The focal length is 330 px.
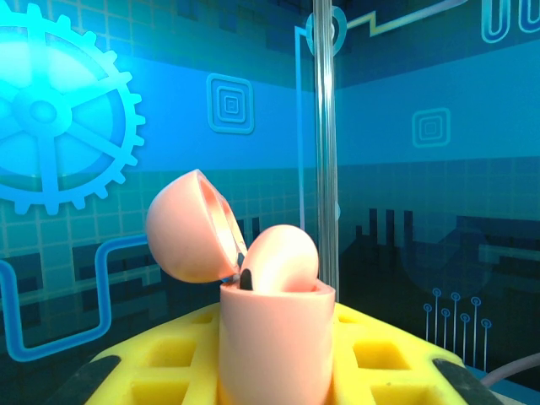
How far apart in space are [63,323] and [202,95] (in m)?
0.450

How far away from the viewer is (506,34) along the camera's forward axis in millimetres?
565

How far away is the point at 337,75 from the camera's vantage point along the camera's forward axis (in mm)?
822

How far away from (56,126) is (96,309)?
0.285 metres

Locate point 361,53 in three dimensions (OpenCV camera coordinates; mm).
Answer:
(216, -350, 771)

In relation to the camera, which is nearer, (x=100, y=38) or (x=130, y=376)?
(x=130, y=376)

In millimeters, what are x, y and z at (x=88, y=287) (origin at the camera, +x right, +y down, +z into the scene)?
(-282, 132, 505)

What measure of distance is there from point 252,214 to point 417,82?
1.462ft

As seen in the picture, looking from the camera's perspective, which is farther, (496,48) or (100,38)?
(496,48)

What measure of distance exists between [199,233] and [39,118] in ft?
1.682

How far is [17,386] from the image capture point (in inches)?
17.60

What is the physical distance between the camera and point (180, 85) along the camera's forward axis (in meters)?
0.602

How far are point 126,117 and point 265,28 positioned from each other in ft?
1.273

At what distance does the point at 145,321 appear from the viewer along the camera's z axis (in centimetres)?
56.7

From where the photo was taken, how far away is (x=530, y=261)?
22.18 inches

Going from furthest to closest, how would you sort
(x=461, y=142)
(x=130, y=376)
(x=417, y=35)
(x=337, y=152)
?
1. (x=337, y=152)
2. (x=417, y=35)
3. (x=461, y=142)
4. (x=130, y=376)

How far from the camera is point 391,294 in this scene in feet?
2.507

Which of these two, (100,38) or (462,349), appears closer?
(100,38)

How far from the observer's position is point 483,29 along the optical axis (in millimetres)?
589

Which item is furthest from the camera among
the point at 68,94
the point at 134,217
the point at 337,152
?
the point at 337,152

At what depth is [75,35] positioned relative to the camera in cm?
48.6

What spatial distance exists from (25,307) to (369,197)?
2.252 ft

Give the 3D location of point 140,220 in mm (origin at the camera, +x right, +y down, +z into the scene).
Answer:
(-221, 32, 559)
